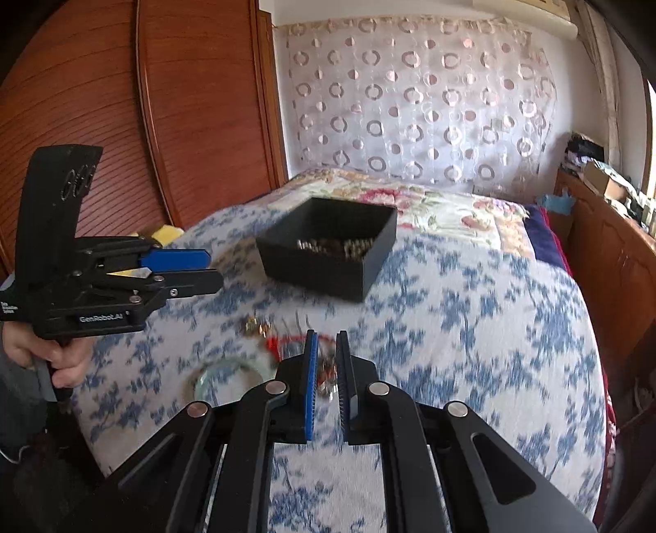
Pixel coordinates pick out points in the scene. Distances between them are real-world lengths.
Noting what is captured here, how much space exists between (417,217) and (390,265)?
817 mm

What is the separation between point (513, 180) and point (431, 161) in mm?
716

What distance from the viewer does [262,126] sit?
1197 mm

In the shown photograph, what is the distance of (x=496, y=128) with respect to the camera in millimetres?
1358

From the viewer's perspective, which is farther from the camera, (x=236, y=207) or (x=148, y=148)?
(x=148, y=148)

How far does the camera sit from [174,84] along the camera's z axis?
63.9cm

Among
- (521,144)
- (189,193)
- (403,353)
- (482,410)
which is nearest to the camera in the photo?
(482,410)

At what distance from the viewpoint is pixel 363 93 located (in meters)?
1.651

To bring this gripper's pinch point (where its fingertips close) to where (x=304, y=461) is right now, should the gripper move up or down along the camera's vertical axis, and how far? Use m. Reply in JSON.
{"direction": "down", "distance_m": 0.093}

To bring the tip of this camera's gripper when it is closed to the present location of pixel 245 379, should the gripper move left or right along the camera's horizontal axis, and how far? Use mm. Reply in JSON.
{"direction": "left", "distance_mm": 71}

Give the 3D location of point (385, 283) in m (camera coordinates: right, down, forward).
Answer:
(0.066, 0.008, 0.280)

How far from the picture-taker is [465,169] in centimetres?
169.6

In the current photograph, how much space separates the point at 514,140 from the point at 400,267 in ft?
6.522

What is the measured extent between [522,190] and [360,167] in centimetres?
144.4

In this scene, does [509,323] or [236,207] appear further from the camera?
[236,207]

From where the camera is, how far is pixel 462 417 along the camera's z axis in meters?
0.061

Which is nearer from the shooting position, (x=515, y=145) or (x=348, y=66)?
(x=515, y=145)

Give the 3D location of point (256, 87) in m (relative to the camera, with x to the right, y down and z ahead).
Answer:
(-0.378, -1.025, 1.048)

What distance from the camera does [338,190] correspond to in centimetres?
130.7

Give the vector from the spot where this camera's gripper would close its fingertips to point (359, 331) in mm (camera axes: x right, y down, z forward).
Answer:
(30, 15, 103)

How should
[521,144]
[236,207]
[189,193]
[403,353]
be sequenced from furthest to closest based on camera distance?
1. [521,144]
2. [189,193]
3. [236,207]
4. [403,353]

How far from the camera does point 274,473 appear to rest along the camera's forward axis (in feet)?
0.442

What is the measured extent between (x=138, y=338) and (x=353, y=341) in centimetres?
25.5

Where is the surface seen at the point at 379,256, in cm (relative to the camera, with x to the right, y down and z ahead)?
(5.7, -2.2, 26.9)

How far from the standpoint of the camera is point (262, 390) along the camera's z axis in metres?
0.076

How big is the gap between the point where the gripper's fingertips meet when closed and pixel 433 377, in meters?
0.113

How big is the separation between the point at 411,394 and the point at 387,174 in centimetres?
214.4
